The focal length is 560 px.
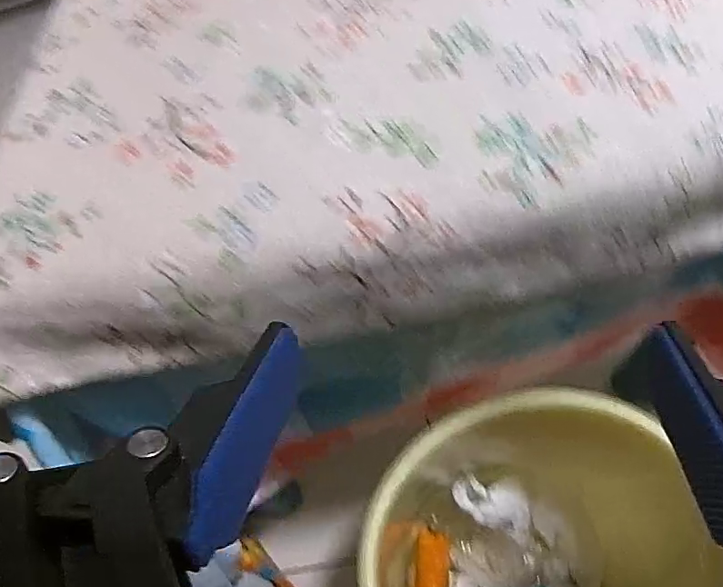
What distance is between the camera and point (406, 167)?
0.657ft

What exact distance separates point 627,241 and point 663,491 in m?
0.21

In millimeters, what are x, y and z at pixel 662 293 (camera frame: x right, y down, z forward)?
(187, 5, 317)

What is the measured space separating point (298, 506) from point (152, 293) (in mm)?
414

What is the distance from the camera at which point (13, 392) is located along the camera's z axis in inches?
7.48

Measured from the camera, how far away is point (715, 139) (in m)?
0.20

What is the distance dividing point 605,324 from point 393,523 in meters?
0.18

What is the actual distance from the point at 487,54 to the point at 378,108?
6.7 cm

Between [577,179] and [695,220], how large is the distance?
7.2cm

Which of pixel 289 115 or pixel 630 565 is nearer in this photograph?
pixel 289 115

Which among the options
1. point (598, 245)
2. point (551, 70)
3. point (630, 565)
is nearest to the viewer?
point (598, 245)

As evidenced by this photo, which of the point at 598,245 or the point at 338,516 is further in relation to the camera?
the point at 338,516

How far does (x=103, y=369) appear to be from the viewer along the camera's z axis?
200mm

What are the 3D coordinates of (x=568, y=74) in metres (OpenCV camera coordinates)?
(0.093, -0.099, 0.229)

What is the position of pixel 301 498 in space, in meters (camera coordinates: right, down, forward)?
(-0.067, 0.209, 0.544)

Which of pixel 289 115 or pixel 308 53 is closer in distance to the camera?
pixel 289 115

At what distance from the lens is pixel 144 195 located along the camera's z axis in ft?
0.66

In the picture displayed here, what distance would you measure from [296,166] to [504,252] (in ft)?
0.27

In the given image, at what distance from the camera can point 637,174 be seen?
19.5 cm

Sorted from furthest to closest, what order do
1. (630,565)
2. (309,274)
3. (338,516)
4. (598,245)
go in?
1. (338,516)
2. (630,565)
3. (598,245)
4. (309,274)

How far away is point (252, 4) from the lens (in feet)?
0.92

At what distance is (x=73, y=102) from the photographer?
0.782 ft

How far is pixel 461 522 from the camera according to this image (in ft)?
1.48
